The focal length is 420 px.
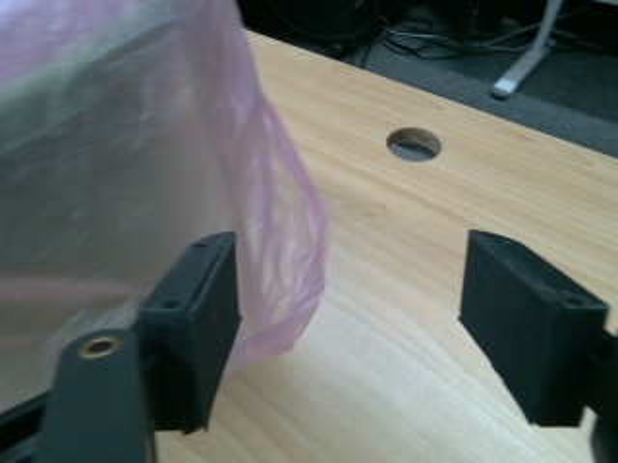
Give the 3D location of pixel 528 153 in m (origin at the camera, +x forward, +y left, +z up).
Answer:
(0.370, -0.196, 0.070)

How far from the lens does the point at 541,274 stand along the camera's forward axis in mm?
78

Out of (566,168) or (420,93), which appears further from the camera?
(420,93)

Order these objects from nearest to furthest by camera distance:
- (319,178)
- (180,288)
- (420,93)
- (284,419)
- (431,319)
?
(180,288) < (284,419) < (431,319) < (319,178) < (420,93)

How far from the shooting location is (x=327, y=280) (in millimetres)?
291

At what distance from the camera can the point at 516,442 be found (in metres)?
0.223

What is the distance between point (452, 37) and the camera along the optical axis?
1.697m

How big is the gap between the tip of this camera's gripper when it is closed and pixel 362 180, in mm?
248

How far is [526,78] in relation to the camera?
157.2cm

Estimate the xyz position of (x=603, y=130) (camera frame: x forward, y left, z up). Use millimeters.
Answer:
(1369, -979, 337)

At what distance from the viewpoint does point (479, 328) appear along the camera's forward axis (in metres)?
0.093

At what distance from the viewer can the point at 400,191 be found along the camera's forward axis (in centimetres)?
34.3

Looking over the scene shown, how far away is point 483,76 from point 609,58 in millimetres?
541

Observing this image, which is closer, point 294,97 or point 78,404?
point 78,404

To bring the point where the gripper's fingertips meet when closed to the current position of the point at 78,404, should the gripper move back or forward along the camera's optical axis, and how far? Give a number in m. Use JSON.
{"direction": "back", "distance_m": 0.060}

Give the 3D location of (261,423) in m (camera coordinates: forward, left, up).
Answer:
(0.233, 0.026, -0.107)

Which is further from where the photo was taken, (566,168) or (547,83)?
(547,83)

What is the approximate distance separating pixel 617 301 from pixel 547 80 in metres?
1.592

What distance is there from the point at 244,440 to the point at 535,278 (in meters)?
0.200

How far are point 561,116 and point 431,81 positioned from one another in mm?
464

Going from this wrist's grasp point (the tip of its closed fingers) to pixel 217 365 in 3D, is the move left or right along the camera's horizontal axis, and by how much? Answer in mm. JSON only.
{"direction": "left", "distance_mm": 28}

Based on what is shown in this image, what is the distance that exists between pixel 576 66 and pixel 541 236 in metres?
1.697

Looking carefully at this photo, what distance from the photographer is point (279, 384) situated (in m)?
0.246

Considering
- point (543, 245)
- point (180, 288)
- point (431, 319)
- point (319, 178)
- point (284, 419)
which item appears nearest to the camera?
point (180, 288)

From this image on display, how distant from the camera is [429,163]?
0.364 meters

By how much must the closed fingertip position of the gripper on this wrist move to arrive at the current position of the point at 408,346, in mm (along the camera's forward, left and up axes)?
(147, -51, -63)

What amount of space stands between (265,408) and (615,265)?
25.9cm
